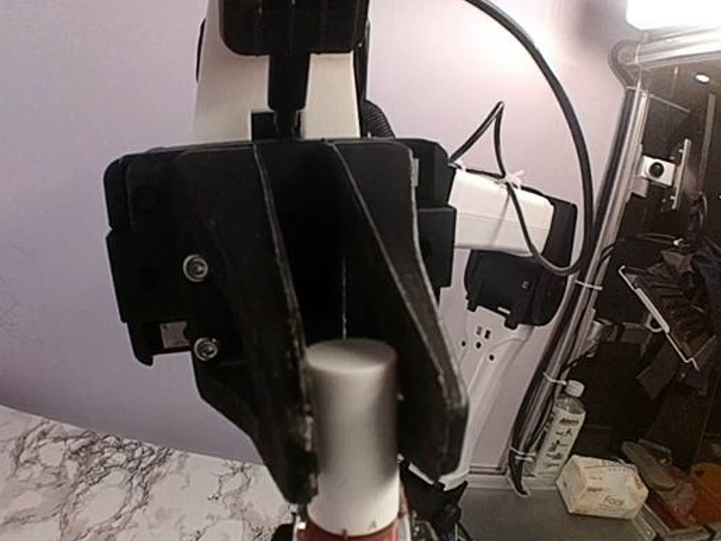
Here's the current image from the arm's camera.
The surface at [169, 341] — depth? ~13.3 cm
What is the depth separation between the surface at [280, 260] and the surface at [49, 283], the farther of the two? ~51.5 cm
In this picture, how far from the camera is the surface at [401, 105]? ~59.8 cm
